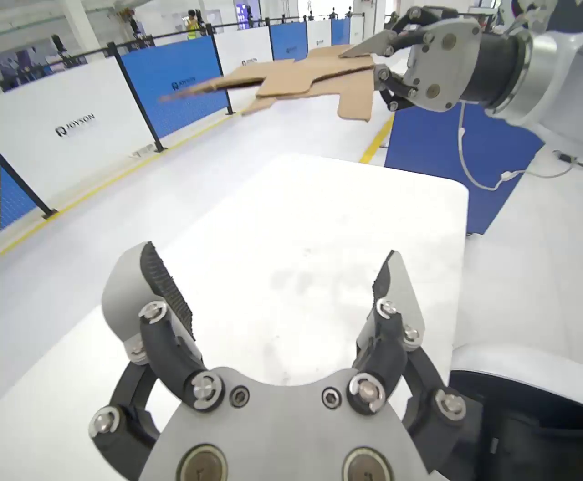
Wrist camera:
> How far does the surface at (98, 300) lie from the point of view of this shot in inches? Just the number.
52.2
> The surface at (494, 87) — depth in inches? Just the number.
6.8
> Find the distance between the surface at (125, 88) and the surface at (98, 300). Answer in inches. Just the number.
92.6
